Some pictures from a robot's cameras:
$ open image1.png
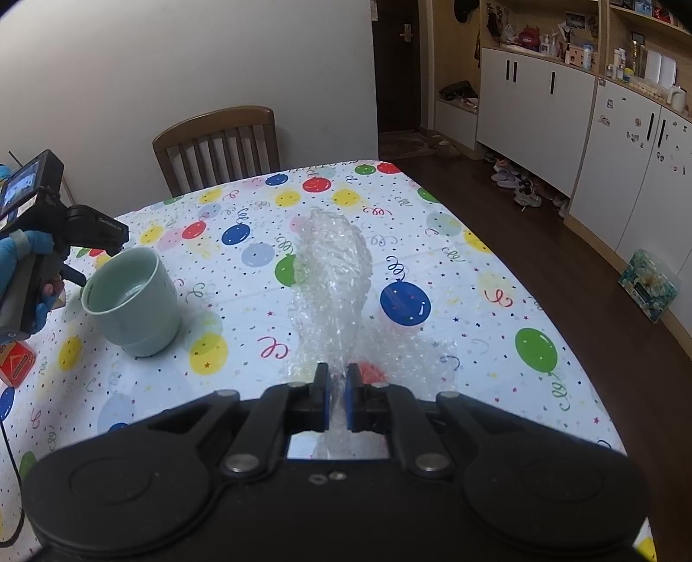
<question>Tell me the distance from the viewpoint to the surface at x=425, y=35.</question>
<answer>2.09 m</answer>
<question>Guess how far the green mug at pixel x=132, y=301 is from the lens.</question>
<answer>0.22 m</answer>
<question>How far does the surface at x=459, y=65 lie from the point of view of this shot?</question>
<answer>2.28 m</answer>
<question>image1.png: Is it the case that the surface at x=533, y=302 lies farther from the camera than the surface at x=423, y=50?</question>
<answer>no</answer>
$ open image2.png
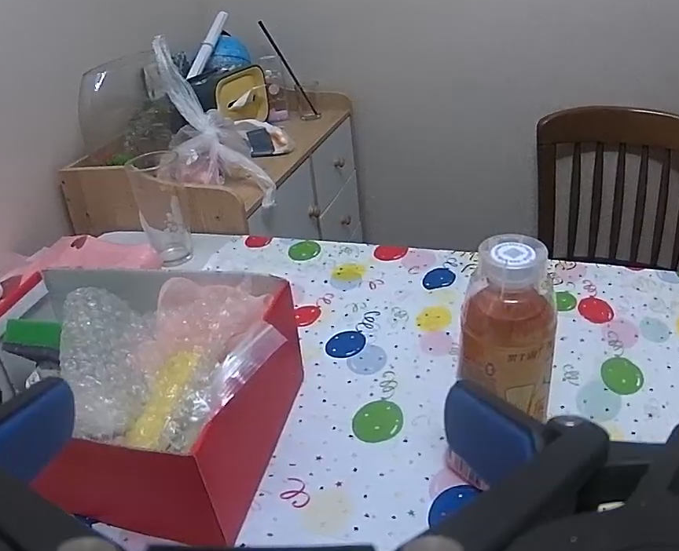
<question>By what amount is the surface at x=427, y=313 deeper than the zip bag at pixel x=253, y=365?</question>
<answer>0.23 m</answer>
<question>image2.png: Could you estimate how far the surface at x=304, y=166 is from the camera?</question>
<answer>1.07 m</answer>
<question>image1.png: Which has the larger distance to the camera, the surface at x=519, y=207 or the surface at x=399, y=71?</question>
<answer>the surface at x=399, y=71</answer>
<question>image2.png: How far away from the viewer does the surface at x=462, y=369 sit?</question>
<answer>0.38 m</answer>
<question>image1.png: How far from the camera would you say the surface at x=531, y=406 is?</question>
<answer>0.20 m</answer>
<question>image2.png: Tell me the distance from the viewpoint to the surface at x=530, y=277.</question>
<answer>0.34 m</answer>
